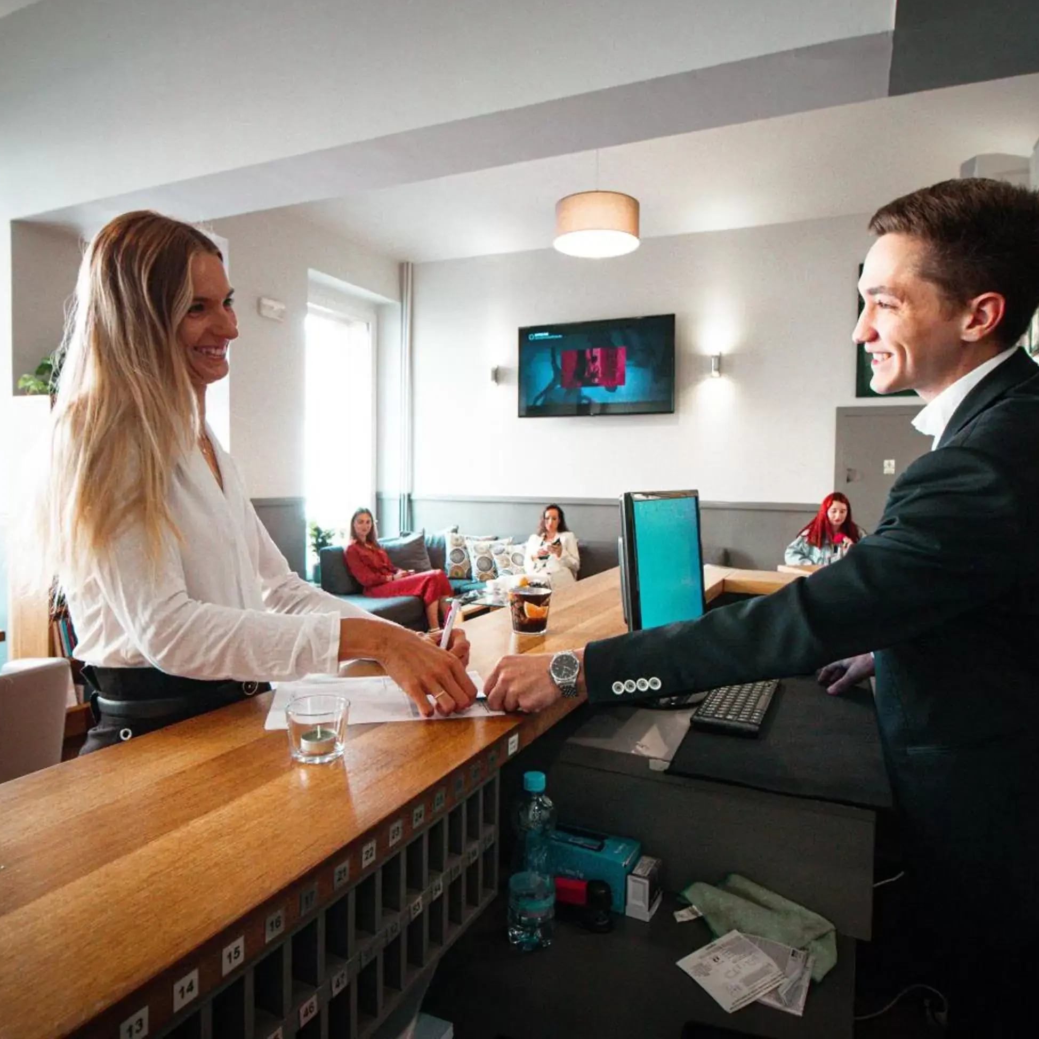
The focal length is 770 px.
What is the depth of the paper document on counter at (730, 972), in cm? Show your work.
Opposite edges: (677, 962), (783, 978)
Real size ≈ 15.1 cm
Apparent size = √((783 - 677)² + (978 - 962)²) = 107 px
Distance = focal length · real size / apparent size = 770 · 15.1 / 107 = 108.7 cm
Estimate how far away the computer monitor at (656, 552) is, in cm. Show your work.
Opposite edges: (657, 492), (664, 625)
Real size ≈ 29.2 cm
Apparent size = √((664 - 657)² + (625 - 492)²) = 133 px
Distance = focal length · real size / apparent size = 770 · 29.2 / 133 = 169.1 cm
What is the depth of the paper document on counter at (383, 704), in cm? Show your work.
Opposite edges: (264, 725), (500, 711)
Real size ≈ 36.5 cm
Apparent size = √((500 - 264)² + (725 - 711)²) = 236 px
Distance = focal length · real size / apparent size = 770 · 36.5 / 236 = 119.1 cm
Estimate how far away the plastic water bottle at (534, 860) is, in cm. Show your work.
Opposite edges: (532, 770), (531, 952)
Real size ≈ 27.5 cm
Apparent size = √((532 - 531)² + (952 - 770)²) = 182 px
Distance = focal length · real size / apparent size = 770 · 27.5 / 182 = 116.3 cm
